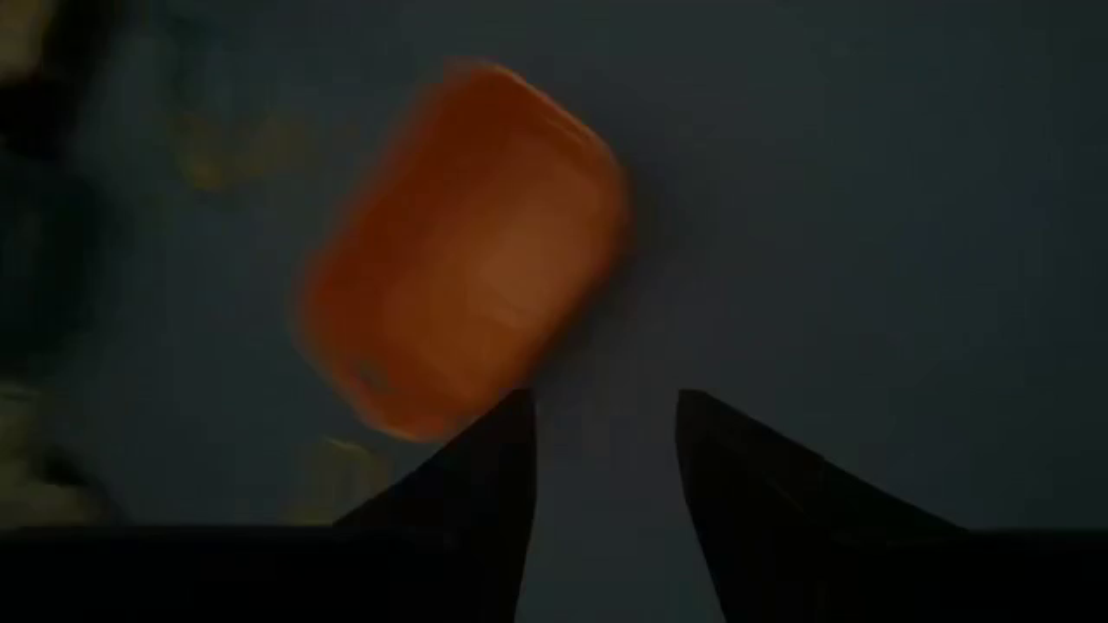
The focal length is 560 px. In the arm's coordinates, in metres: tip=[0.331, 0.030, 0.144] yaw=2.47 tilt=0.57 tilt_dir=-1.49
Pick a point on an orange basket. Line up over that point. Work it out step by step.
Orange basket: at (459, 269)
Spot straight below the gripper: (723, 372)
Gap right in the picture ≈ -0.138 m
Gap up in the picture ≈ 0.053 m
Picture right, in the arm's axes = (cos(yaw), sin(yaw)) = (cos(2.47), sin(2.47)) = (-0.783, 0.622)
Picture up, in the arm's axes = (-sin(yaw), cos(yaw)) = (-0.622, -0.783)
Move = gap right × picture right + gap up × picture up = -0.138 × (-0.783, 0.622) + 0.053 × (-0.622, -0.783) = (0.075, -0.127) m
New position = tip + move = (0.331, 0.030) + (0.075, -0.127) = (0.406, -0.097) m
Distance to move = √(0.075² + (-0.127)²) = 0.147 m
Already lined up (within 0.02 m)? 0.147 ≥ 0.02, so no
